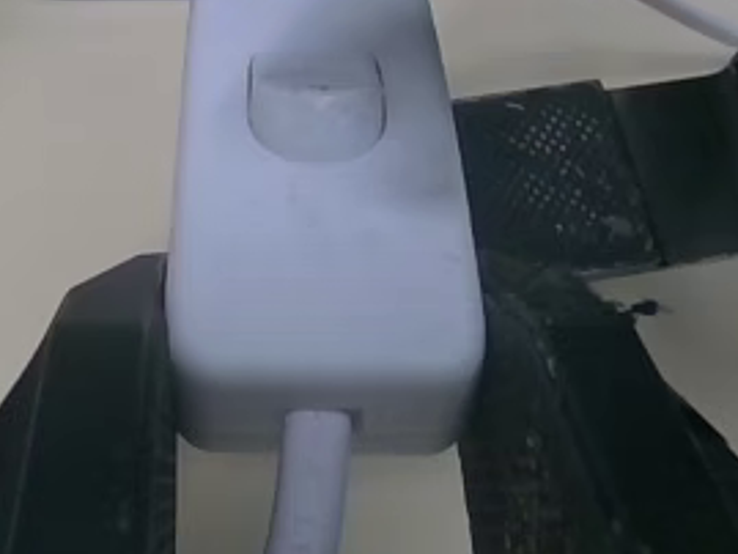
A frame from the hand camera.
* **distance camera to pixel (x=610, y=330) (cm):** 8.1
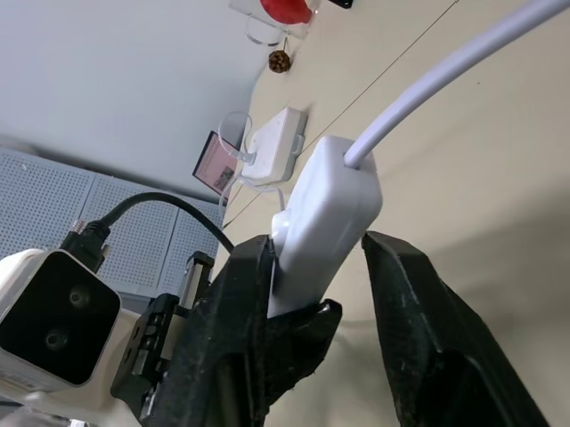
* **distance camera to the switch at pixel (x=329, y=222) (cm):** 7.5
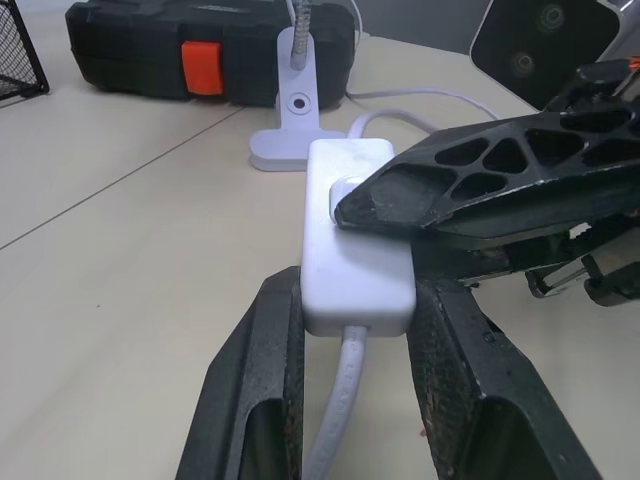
* **distance camera to the switch at pixel (x=355, y=235) (cm):** 8.3
